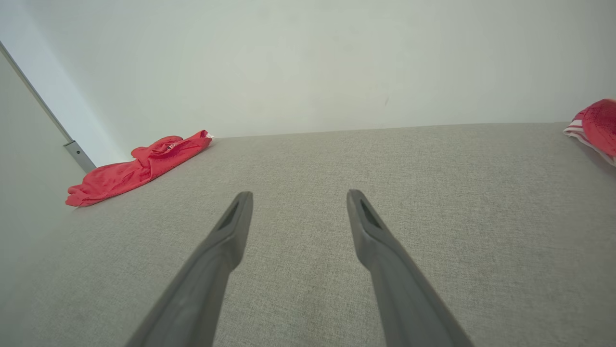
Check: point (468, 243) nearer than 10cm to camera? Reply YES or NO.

NO

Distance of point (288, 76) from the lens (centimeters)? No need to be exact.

57

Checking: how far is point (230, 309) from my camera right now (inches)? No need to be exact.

8

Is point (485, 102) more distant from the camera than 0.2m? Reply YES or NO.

YES

